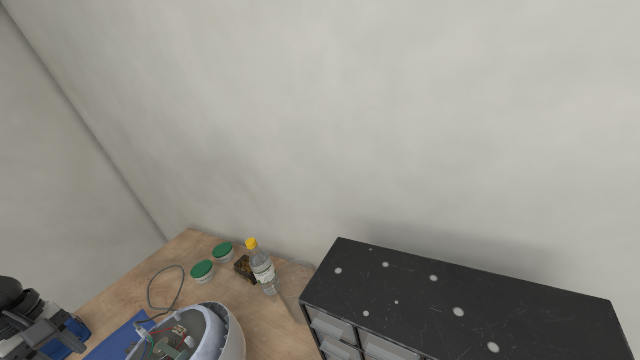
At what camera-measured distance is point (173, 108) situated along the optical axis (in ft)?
2.497

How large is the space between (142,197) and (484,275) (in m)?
1.653

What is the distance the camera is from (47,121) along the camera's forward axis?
111.6 cm

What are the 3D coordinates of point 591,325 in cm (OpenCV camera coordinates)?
(32.9, 17.6, 29.1)

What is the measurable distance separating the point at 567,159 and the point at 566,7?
0.192m

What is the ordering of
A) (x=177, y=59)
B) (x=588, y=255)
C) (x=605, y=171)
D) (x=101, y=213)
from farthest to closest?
(x=101, y=213) > (x=177, y=59) > (x=588, y=255) > (x=605, y=171)

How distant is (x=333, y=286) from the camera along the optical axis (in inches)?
16.34

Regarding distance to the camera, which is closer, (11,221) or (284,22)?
(284,22)

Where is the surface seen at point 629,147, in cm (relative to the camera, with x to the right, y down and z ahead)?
(38.9, -4.1, 30.1)

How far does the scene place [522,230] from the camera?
41.9 cm

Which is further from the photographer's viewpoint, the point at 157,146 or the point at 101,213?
the point at 101,213

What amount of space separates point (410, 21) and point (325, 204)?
1.416 feet

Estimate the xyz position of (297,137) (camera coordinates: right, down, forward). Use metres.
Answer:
(-0.053, -0.100, 0.566)

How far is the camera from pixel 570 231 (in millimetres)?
383

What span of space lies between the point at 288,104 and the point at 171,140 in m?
0.587

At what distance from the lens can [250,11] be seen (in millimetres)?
459

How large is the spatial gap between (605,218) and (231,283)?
3.126 ft

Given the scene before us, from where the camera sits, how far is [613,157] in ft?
1.027

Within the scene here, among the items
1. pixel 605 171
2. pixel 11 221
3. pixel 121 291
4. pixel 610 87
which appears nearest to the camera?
pixel 610 87

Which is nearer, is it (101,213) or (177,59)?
(177,59)

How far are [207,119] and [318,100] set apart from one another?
0.392m

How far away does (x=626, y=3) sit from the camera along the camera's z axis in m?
0.248

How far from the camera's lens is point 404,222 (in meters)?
0.539
